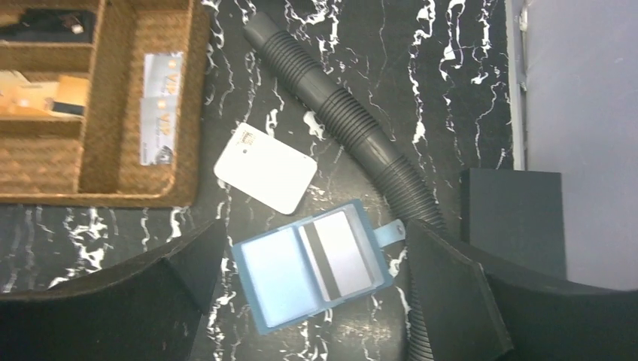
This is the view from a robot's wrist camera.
Input: Pulling a string tight with the tray held greyish cards at (160,105) as the anchor and the orange-gold card at (45,94) as the far end, which way does it stretch in the image, right or left?
Output: Left.
Input: Seen from the camera, is the motion right or left when the hand shifts sideways from where the orange-gold card at (45,94) is to where the tray held greyish cards at (160,105) is?
Output: Right.
Input: Which has less clearance from the photo's top edge, the pale card at (342,254) or the tray held greyish cards at (160,105)?
Output: The tray held greyish cards.
